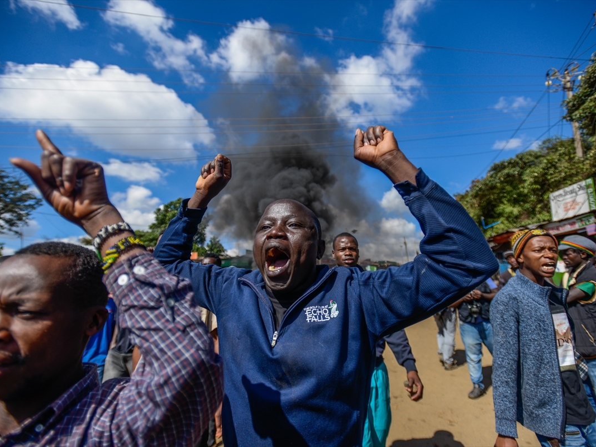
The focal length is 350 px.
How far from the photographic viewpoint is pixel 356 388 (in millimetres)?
1440

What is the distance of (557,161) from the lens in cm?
1631

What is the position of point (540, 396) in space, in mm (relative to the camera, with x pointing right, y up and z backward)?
(1451, -1033, -2118)

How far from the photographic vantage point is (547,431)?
208 centimetres

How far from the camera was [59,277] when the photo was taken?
957 millimetres

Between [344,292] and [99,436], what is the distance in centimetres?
99

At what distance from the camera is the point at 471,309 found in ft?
16.0

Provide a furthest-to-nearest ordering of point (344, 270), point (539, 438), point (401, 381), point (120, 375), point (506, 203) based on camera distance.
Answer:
point (506, 203) > point (401, 381) > point (120, 375) > point (539, 438) > point (344, 270)

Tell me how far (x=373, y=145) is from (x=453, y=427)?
4054mm

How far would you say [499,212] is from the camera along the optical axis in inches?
768

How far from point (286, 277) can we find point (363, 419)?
72 centimetres

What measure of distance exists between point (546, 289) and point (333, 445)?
1772mm

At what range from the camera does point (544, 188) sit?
55.7 ft

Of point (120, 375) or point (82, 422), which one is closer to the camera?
point (82, 422)

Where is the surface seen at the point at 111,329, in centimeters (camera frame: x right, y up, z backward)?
(-175, -100, -333)

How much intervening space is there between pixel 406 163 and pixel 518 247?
1.75 m

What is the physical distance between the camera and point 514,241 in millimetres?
2689

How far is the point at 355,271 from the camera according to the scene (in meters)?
1.74

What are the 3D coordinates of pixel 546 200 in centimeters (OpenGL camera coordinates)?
(1185, 107, -1691)

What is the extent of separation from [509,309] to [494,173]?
20382mm

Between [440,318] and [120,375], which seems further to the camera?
[440,318]

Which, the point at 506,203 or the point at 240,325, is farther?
the point at 506,203

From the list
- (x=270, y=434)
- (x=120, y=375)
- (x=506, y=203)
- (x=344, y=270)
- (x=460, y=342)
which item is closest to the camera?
(x=270, y=434)
